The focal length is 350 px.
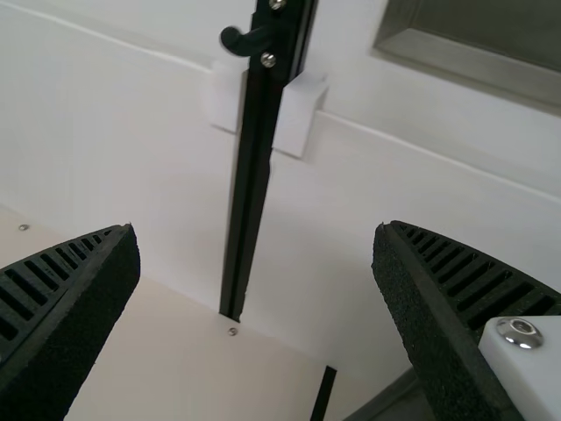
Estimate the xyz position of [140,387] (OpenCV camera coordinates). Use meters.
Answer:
(-0.196, 0.248, 0.477)

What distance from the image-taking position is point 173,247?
51.7 centimetres

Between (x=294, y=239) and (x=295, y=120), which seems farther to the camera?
(x=294, y=239)

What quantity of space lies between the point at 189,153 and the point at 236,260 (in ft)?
0.535

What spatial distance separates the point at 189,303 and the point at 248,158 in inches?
13.12

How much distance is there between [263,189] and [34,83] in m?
0.317

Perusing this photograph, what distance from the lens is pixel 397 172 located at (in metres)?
0.309

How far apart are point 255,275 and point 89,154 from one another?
10.96 inches

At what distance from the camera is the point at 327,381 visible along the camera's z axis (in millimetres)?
530

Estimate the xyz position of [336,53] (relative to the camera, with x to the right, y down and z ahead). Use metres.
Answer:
(0.066, -0.186, 0.409)

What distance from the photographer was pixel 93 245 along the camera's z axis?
97 millimetres

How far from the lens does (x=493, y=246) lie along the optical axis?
12.53 inches

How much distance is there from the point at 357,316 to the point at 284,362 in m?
0.164

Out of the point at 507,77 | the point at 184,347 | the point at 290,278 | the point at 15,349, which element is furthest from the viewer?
the point at 184,347

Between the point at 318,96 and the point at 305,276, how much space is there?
23.6 cm

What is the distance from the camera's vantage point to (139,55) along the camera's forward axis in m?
0.339

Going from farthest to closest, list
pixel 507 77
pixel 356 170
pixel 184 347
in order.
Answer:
pixel 184 347
pixel 507 77
pixel 356 170

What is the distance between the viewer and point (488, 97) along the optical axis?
38.5 cm

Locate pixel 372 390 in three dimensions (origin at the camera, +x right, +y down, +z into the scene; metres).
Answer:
(0.142, 0.281, 0.532)

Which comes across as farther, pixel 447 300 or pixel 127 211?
pixel 127 211

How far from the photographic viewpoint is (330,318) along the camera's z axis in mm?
475

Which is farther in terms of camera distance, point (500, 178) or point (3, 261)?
point (3, 261)

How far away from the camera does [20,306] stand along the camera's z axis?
0.074 metres
